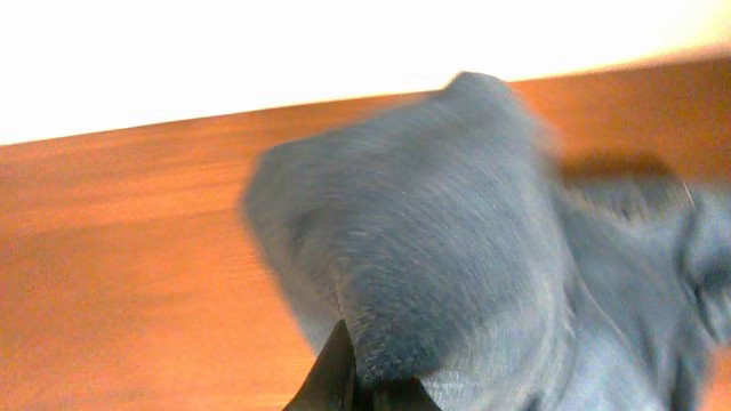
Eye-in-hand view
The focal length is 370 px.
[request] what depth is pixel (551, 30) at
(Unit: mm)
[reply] Approx. 452 mm
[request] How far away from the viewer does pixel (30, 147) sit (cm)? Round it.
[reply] Approx. 56 cm
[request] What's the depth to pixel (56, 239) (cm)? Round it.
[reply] Approx. 52 cm
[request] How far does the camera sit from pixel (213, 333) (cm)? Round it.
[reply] Approx. 46 cm
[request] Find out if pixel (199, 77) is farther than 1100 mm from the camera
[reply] No
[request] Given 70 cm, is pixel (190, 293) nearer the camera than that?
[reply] Yes
